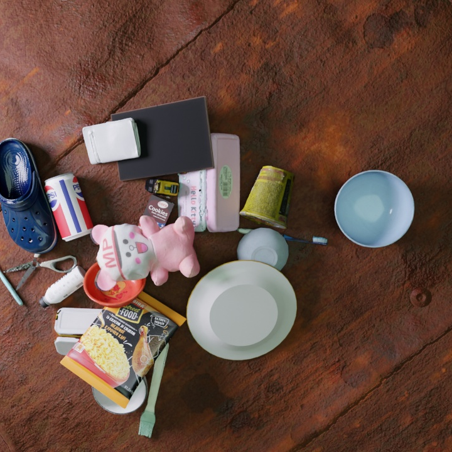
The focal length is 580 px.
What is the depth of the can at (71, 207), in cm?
120.3
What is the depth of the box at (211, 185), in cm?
119.1
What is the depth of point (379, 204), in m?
1.11
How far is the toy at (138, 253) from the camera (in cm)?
115.6
